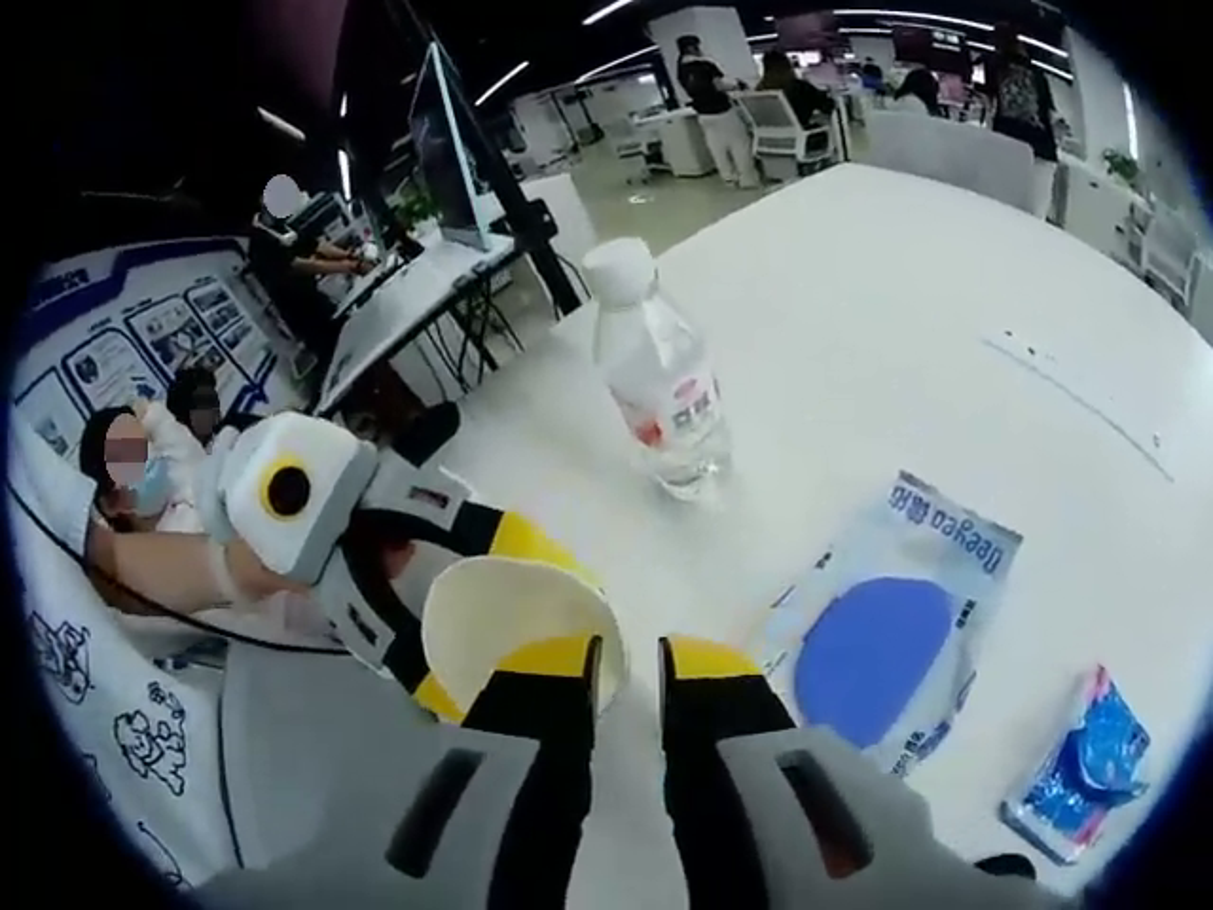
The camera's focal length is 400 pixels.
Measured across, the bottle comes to two inches.
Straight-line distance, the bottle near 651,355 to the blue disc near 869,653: eight inches.
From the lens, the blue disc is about six inches away.
